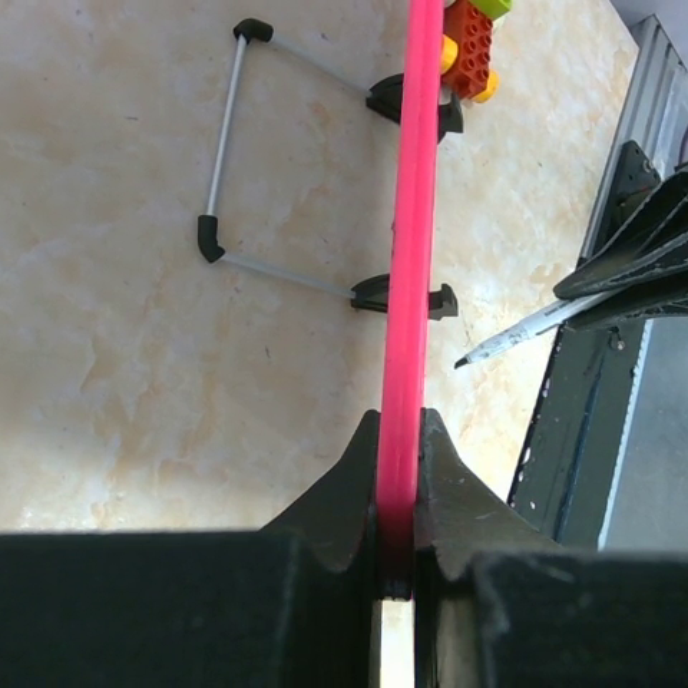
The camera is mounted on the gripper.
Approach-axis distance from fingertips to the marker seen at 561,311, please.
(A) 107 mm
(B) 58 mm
A

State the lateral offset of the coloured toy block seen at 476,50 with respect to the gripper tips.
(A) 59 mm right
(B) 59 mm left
A

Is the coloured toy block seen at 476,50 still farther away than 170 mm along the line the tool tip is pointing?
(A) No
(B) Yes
B

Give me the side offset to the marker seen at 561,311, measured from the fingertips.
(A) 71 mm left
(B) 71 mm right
B

